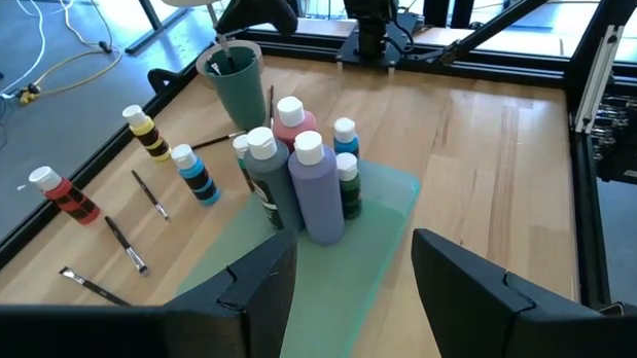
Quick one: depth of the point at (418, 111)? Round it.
0.57 m
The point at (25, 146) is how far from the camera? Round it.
2.07 m
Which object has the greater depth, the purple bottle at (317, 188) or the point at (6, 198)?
the point at (6, 198)
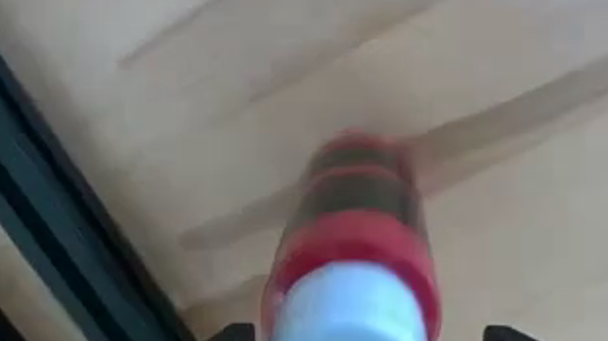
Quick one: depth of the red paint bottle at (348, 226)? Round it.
0.12 m
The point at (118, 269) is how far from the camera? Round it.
0.19 m
